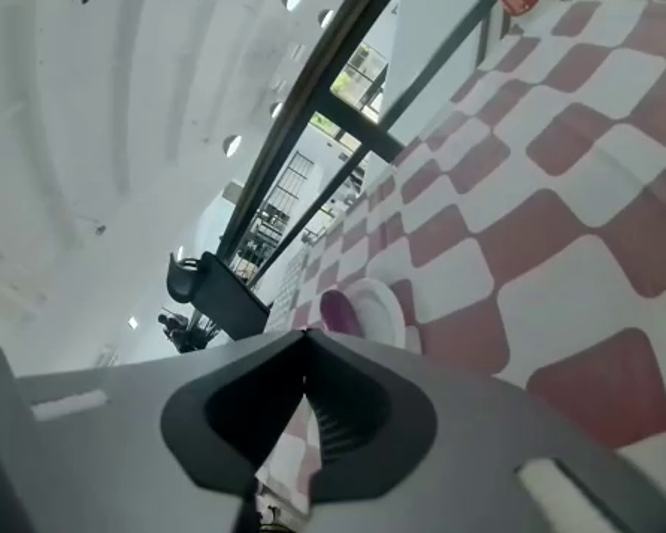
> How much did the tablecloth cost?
Can't tell from the photo.
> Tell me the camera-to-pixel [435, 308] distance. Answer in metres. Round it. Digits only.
0.24
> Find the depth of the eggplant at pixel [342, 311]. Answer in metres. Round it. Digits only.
0.34
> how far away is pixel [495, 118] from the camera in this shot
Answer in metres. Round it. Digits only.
0.25
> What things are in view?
Gripper, checkered cloth, white plate, purple object, dark-framed glass panels, ceiling lights.
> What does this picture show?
A tilted view past a dark gripper shows a purple object by a white plate on a red-and-white checkered surface, in a bright room with windows or glass panels.
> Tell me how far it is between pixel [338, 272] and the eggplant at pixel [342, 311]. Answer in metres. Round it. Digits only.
0.16
